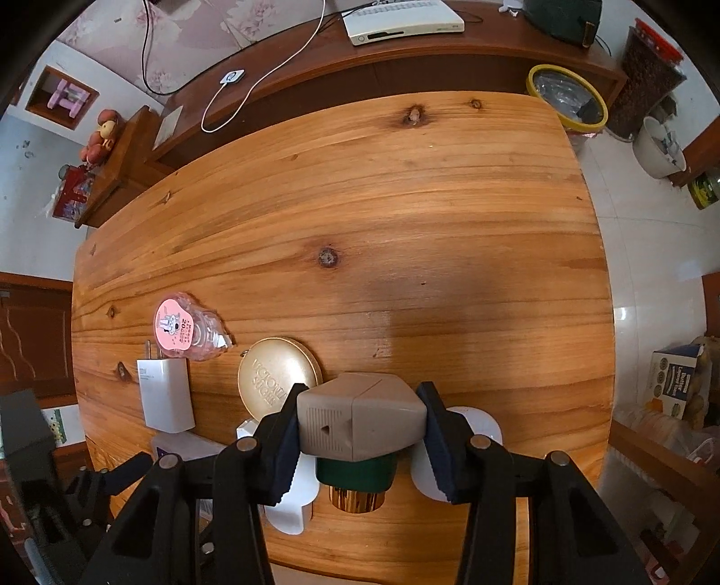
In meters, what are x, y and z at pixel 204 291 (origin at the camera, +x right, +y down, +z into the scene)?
(-0.117, -0.019, 0.178)

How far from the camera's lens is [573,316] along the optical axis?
0.124 meters

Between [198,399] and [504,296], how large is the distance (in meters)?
0.216

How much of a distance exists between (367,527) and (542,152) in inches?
10.57

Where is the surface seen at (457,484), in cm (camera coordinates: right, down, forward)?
(2.4, 4.3, 6.0)

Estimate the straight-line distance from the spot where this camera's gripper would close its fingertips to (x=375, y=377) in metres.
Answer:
0.009

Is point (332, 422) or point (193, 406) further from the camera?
point (193, 406)

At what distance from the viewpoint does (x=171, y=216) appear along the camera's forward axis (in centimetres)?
19.3

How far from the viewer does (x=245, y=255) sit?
0.558 ft

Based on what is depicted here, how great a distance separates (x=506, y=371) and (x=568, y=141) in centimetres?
16.4

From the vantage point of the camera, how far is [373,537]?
0.467 ft

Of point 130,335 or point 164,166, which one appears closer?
point 130,335

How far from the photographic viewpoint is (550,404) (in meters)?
0.125

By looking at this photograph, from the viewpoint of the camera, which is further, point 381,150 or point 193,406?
point 193,406

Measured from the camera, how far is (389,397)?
0.315 ft

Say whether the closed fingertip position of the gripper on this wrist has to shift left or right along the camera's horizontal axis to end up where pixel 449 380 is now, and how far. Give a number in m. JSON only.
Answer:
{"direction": "right", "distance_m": 0.044}

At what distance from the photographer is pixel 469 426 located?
8.2cm

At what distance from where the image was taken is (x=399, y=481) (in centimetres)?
14.2

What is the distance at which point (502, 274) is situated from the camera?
0.134 m

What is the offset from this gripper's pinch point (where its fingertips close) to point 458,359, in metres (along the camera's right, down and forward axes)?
(0.048, -0.015, 0.009)

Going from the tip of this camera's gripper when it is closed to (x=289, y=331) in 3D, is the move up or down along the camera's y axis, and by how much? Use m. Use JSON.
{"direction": "up", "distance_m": 0.029}

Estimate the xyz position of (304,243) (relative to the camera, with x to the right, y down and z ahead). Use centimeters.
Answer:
(-3.6, -4.5, 16.0)

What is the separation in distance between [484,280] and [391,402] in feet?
0.284

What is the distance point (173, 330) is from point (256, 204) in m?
0.107

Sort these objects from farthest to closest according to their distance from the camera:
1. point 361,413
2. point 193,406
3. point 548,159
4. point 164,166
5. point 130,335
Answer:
point 164,166, point 130,335, point 193,406, point 548,159, point 361,413

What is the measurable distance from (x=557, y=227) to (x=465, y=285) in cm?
7.0

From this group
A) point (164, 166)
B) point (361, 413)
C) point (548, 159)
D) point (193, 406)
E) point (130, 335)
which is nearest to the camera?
point (361, 413)
